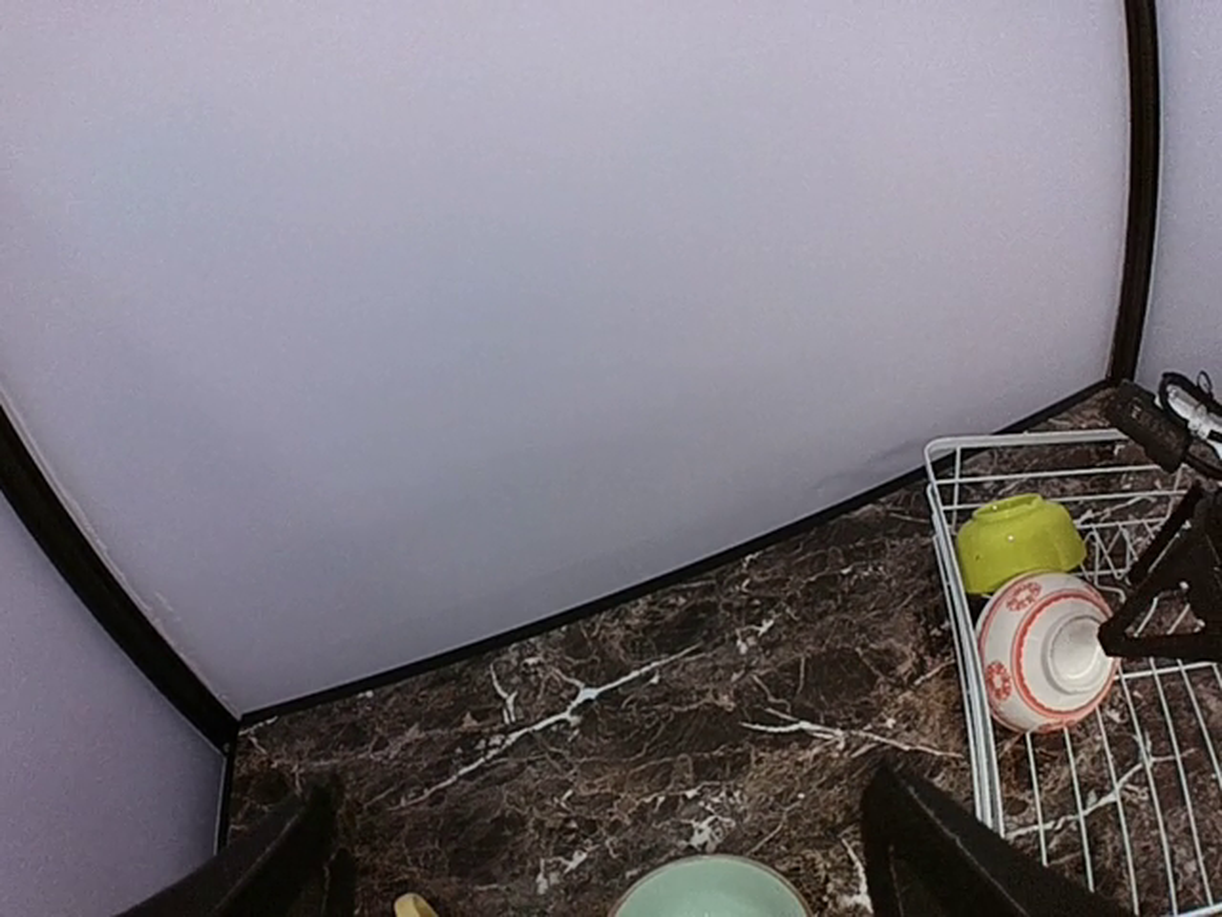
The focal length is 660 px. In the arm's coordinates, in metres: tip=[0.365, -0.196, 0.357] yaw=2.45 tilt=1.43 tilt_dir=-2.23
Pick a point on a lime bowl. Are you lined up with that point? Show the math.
Lime bowl: pixel (1020, 539)
Where the gripper would land if it went straight down: below the image
Error right in the image: about 0.257 m
Error up in the image: about 0.260 m
Image right, in the arm's axes = (cos(yaw), sin(yaw)) = (cos(2.45), sin(2.45)) = (-0.770, 0.638)
Image up, in the arm's axes = (-sin(yaw), cos(yaw)) = (-0.638, -0.770)
Move = error right * image right + error up * image up = 0.257 * (-0.770, 0.638) + 0.260 * (-0.638, -0.770) = (-0.364, -0.036) m
New position = tip + move = (0.365, -0.196) + (-0.364, -0.036) = (0.001, -0.232) m
Distance to move = sqrt((-0.364)^2 + (-0.036)^2) = 0.366 m
Lined up (within 0.02 m)? 0.366 >= 0.02, so no
